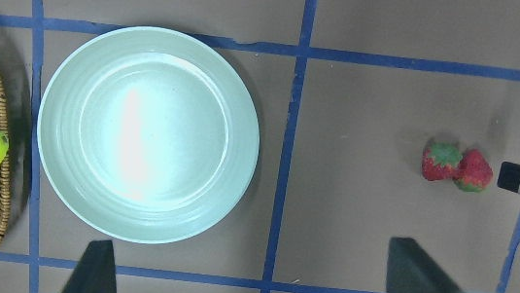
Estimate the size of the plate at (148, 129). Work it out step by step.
True size ≈ 19.7 cm
Edges: (69, 56), (226, 214)
Size in pixels = √((226 − 69)² + (214 − 56)²) = 223 px
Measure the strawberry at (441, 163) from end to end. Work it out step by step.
True size ≈ 3.3 cm
Edges: (441, 142), (441, 179)
Size in pixels = 179 − 142 = 37 px
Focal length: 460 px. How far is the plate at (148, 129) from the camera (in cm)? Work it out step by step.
Depth = focal length × true size ÷ size in pixels = 460 × 19.7 ÷ 223 = 40.6 cm
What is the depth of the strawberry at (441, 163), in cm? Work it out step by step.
Depth = focal length × true size ÷ size in pixels = 460 × 3.3 ÷ 37 = 41.0 cm
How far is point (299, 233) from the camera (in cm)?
45.3
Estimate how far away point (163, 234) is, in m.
0.431
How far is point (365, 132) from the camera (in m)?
0.425
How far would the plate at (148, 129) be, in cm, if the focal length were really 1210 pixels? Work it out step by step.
Depth = focal length × true size ÷ size in pixels = 1210 × 19.7 ÷ 223 = 106.9 cm
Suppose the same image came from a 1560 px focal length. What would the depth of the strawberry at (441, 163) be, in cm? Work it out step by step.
Depth = focal length × true size ÷ size in pixels = 1560 × 3.3 ÷ 37 = 139.1 cm
